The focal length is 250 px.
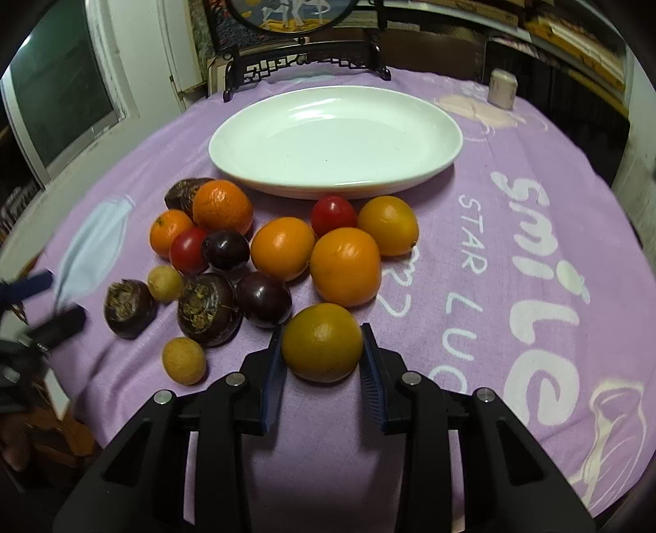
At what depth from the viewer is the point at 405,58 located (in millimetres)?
826

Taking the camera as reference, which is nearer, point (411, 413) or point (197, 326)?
point (411, 413)

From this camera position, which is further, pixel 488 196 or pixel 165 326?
pixel 488 196

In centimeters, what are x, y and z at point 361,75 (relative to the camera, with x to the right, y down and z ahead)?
(8.7, -46.2, 47.3)

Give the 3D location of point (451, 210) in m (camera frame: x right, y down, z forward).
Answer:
(0.100, -0.045, 0.178)

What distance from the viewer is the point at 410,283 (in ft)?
0.473

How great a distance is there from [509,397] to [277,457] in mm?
120

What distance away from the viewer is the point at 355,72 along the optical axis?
1.620ft

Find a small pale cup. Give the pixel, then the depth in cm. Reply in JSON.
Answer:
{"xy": [502, 88], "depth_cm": 32.7}

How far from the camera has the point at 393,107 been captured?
0.886 feet

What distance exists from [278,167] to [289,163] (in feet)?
0.038

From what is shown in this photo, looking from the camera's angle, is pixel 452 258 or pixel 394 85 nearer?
pixel 452 258

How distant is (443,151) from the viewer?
7.63 inches

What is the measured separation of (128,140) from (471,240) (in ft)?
4.775

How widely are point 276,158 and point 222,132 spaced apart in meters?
0.076

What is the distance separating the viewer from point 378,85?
1.364 ft

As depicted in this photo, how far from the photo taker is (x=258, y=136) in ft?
0.848

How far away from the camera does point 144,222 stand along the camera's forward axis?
0.195 metres

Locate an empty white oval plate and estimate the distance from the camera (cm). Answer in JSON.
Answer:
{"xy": [336, 139], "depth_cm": 24.1}

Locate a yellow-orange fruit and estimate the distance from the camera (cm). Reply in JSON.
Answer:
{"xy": [322, 342], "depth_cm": 9.6}
